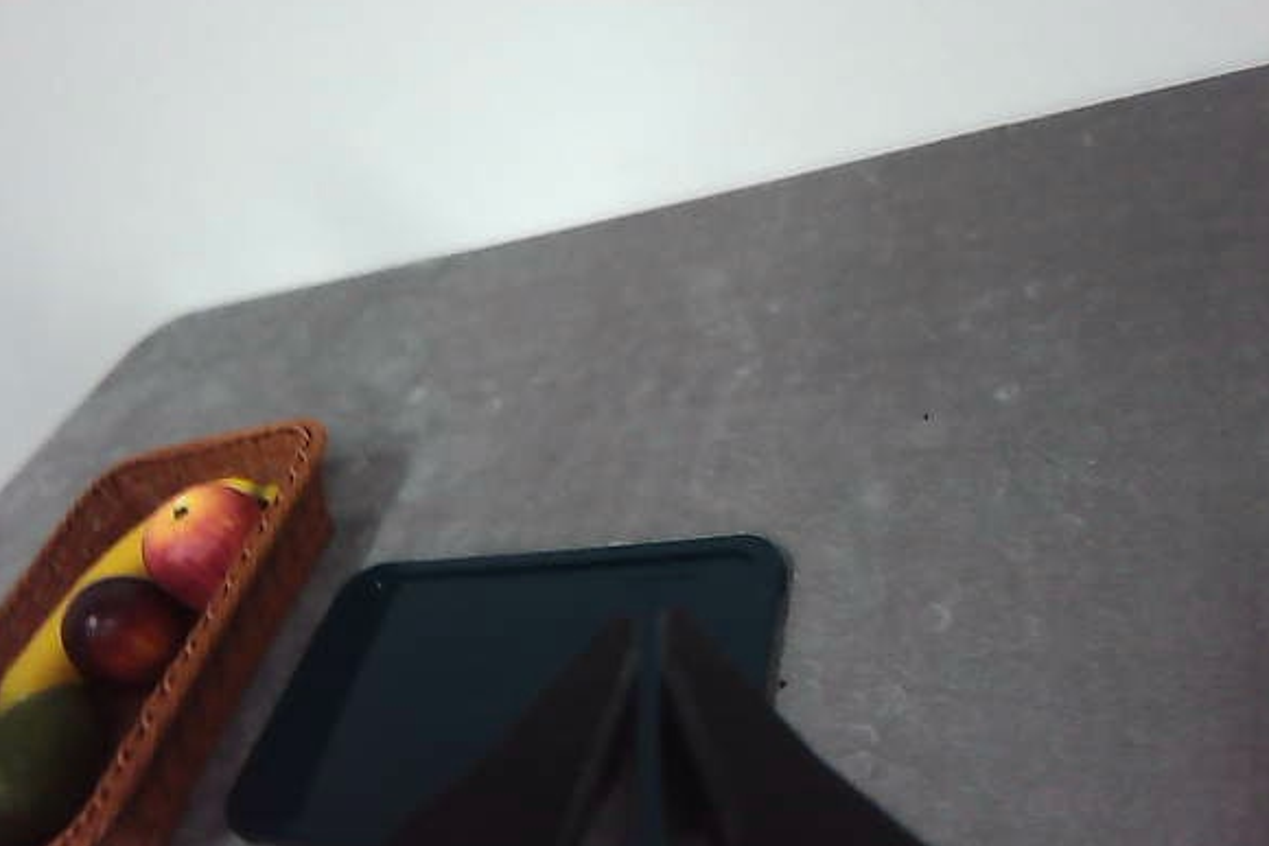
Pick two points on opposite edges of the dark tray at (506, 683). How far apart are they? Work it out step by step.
Real size ~ 28.6 cm
Edges: (253, 754), (777, 552)
Size in pixels = sqrt((777 - 253)**2 + (754 - 552)**2) = 562 px
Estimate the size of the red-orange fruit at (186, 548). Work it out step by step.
Real size ~ 6.9 cm
Edges: (161, 586), (231, 481)
Size in pixels = sqrt((231 - 161)**2 + (586 - 481)**2) = 126 px
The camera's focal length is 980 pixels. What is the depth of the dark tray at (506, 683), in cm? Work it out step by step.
Depth = focal length * real size / size in pixels = 980 * 28.6 / 562 = 49.9 cm
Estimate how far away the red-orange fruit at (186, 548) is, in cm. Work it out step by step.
Depth = focal length * real size / size in pixels = 980 * 6.9 / 126 = 53.7 cm
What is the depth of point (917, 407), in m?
0.524
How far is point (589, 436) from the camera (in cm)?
61.1
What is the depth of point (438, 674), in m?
0.501
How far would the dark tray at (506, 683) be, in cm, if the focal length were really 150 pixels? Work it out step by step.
Depth = focal length * real size / size in pixels = 150 * 28.6 / 562 = 7.6 cm
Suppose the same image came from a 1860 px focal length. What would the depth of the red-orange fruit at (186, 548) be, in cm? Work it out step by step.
Depth = focal length * real size / size in pixels = 1860 * 6.9 / 126 = 101.9 cm
